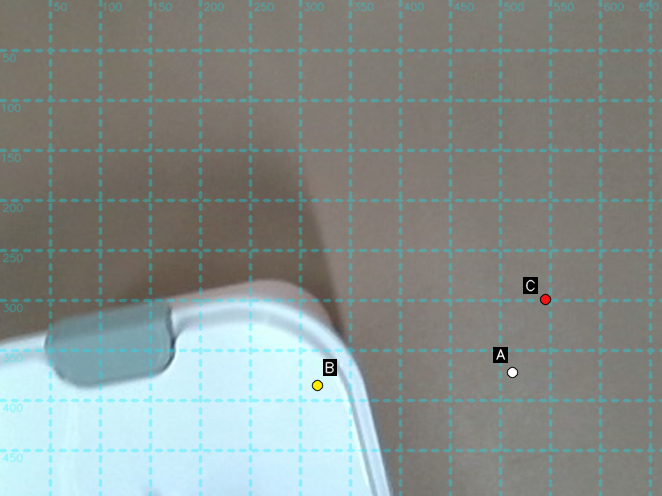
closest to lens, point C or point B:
Point B
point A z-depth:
49 centimeters
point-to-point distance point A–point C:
6 centimeters
